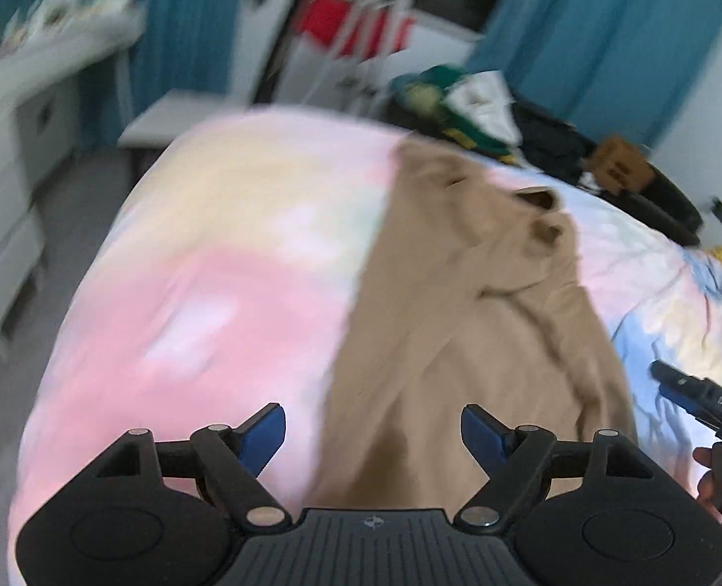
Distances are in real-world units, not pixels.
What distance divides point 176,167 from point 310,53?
4.101 ft

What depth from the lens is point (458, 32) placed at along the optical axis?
4.239 feet

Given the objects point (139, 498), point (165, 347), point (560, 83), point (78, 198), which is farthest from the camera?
point (560, 83)

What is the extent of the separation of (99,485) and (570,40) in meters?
1.974

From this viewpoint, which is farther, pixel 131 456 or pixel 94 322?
pixel 94 322

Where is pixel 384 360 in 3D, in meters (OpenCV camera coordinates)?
(0.016, 0.047, 0.255)

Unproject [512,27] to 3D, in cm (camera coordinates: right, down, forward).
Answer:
(63.1, -117.3, 117.1)

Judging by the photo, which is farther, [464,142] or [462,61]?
[462,61]

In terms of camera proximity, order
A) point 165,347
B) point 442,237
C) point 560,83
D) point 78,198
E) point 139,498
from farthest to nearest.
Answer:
1. point 560,83
2. point 78,198
3. point 442,237
4. point 165,347
5. point 139,498

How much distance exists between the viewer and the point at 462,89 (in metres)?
1.128

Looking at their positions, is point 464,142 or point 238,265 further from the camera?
point 464,142

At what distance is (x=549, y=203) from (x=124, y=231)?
523 mm

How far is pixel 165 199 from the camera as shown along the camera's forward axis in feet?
0.998

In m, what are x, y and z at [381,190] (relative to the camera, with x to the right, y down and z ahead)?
(0.023, -0.118, 0.409)

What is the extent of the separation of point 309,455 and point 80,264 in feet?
3.966

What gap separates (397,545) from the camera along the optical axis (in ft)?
0.162

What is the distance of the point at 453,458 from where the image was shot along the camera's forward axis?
21.6 cm

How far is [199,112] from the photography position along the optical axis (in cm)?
95.7

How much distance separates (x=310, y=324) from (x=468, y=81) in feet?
4.141

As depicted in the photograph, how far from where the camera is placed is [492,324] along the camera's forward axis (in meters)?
0.314

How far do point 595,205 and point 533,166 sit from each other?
59.5cm

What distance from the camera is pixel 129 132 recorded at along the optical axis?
2.663 feet

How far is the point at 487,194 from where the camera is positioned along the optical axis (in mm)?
434
